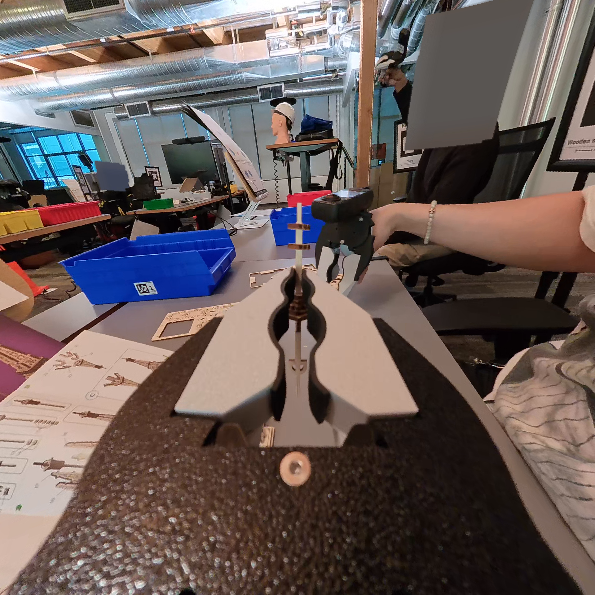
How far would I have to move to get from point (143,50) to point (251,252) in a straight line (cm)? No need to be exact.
663 cm.
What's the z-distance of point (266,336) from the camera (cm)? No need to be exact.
9 cm.
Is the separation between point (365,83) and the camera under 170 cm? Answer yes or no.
No.
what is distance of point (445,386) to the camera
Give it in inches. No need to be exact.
3 in.
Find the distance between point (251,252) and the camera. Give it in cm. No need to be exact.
83 cm.
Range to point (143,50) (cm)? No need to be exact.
476 cm.
